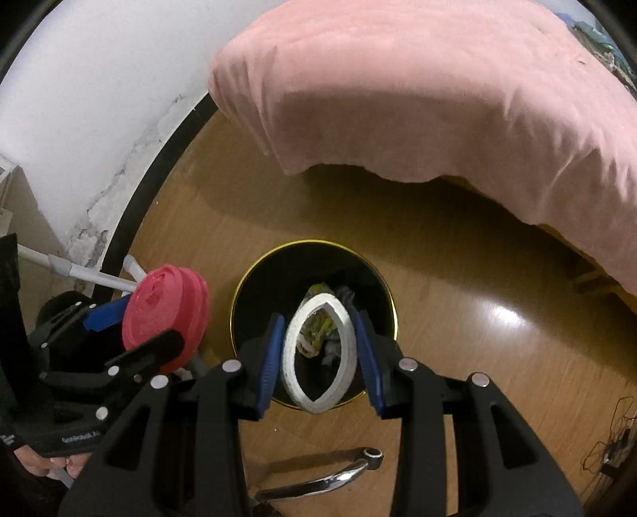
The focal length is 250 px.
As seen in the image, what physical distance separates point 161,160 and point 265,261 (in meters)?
0.81

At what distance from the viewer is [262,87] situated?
28.6 cm

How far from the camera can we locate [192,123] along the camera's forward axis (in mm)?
804

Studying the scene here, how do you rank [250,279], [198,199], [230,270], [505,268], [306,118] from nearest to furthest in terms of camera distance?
[306,118], [250,279], [505,268], [230,270], [198,199]

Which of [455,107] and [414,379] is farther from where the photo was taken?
[455,107]

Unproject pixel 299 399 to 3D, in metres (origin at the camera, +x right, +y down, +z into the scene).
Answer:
(-0.010, 0.063, 0.097)

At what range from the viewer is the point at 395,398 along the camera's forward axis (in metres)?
0.06

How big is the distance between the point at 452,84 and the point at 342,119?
14.9 cm

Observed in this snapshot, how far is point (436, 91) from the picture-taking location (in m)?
0.19

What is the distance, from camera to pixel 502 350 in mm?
427

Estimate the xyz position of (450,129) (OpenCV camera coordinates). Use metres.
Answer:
(0.153, -0.155, 0.226)

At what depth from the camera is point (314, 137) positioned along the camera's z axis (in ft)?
1.09

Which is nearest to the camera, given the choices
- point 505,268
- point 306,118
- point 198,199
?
point 306,118

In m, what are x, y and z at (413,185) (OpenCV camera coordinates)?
(0.240, -0.195, 0.574)

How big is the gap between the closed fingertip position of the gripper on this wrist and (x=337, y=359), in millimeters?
344

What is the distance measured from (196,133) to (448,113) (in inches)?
39.79

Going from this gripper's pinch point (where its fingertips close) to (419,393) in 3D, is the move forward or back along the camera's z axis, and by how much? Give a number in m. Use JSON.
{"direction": "back", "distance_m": 0.070}

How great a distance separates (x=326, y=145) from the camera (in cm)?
34.2

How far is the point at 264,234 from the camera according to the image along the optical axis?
2.048 ft

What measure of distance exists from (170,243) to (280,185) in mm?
424

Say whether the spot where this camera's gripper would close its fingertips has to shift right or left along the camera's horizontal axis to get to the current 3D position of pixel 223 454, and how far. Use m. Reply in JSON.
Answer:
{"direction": "left", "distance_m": 0.023}

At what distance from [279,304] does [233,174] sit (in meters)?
0.48

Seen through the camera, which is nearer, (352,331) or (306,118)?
(352,331)

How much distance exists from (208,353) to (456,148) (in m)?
0.70

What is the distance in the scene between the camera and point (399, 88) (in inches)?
8.05

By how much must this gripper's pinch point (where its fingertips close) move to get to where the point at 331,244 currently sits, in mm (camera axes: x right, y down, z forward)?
(14, -59, 198)

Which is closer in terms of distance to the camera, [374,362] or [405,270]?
[374,362]
